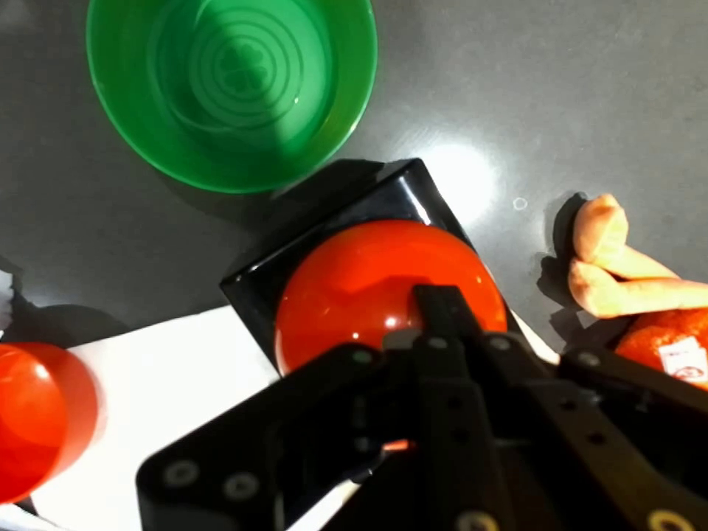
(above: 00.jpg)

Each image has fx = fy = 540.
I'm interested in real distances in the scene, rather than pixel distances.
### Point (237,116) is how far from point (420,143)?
around 0.096 m

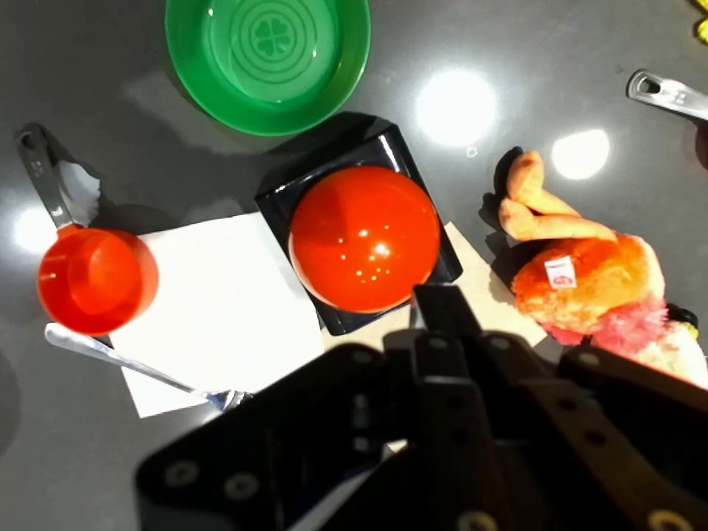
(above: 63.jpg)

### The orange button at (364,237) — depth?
around 0.295 m

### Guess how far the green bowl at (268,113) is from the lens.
around 0.364 m

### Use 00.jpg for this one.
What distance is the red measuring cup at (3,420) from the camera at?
around 0.279 m

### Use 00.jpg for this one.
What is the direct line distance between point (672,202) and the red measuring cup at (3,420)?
around 0.379 m

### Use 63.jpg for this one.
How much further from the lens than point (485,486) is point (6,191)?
around 0.306 m

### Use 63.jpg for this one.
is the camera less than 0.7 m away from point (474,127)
yes

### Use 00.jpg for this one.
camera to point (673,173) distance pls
around 0.302 m

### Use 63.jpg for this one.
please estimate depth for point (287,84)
around 0.369 m

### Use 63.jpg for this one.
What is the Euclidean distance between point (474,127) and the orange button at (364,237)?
around 0.151 m

